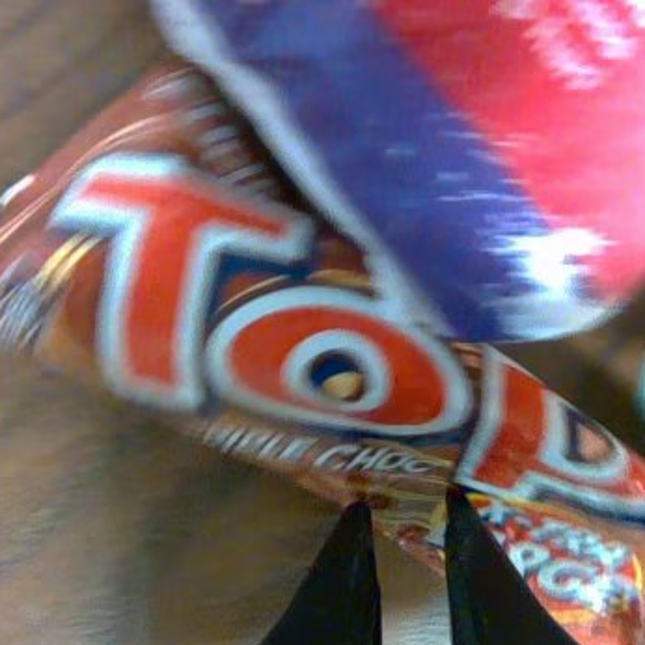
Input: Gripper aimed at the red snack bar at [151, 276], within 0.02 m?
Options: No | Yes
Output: No
